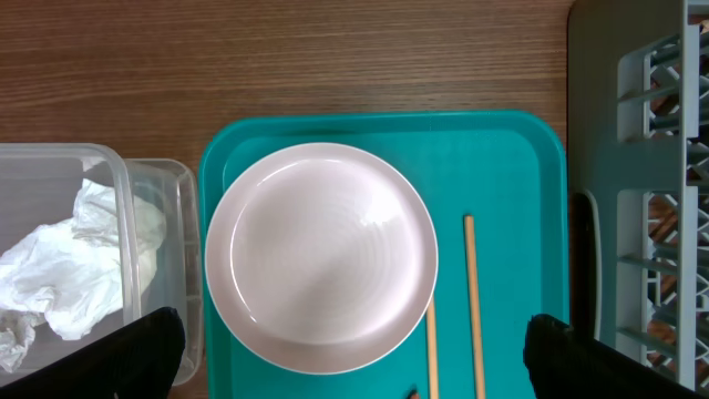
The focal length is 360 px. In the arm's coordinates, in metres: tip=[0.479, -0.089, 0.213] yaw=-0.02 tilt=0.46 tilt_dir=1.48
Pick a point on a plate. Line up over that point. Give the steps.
Plate: pixel (321, 256)
Spot straight below the gripper: (345, 240)
Gap right in the image ≈ -0.019 m
Gap up in the image ≈ -0.014 m
Image right, in the arm's axes = (cos(yaw), sin(yaw)) = (cos(-0.02), sin(-0.02)) = (1.000, -0.020)
Image up, in the arm's axes = (-sin(yaw), cos(yaw)) = (0.020, 1.000)
Move = gap right × image right + gap up × image up = -0.019 × (1.000, -0.020) + (-0.014) × (0.020, 1.000) = (-0.019, -0.014) m
Goal = tip + move = (0.479, -0.089) + (-0.019, -0.014) = (0.460, -0.103) m
Distance to move = √((-0.019)² + (-0.014)²) = 0.024 m
Already lined up (within 0.02 m)? 0.024 ≥ 0.02, so no
